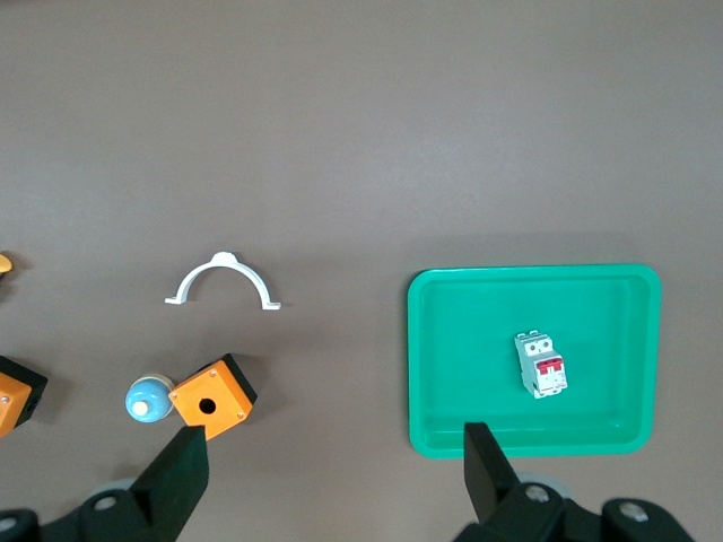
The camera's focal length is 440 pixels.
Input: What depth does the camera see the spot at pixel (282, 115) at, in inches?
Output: approx. 22.1in
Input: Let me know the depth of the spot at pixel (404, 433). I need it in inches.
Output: approx. 24.4in
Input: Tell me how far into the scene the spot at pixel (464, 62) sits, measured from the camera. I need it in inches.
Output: approx. 21.7in
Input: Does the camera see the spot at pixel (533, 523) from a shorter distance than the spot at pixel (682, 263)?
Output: yes
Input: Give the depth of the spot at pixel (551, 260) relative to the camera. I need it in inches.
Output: approx. 23.1in
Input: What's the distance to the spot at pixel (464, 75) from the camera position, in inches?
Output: approx. 21.8in
